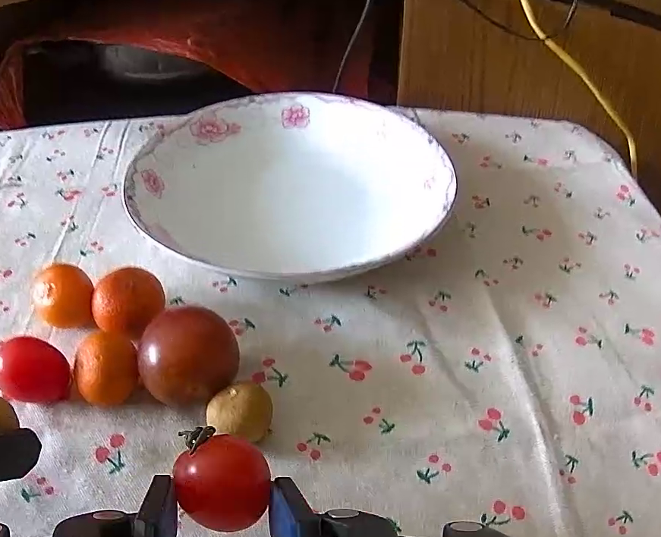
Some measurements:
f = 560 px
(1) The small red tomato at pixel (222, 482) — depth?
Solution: The depth is 0.130 meters.
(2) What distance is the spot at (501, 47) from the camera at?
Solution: 0.389 meters, roughly.
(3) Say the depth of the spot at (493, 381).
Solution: Close to 0.242 meters.
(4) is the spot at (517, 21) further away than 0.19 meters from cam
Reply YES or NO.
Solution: YES.
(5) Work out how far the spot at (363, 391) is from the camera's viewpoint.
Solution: Close to 0.238 meters.
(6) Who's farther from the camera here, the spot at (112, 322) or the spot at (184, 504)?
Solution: It's the spot at (112, 322).
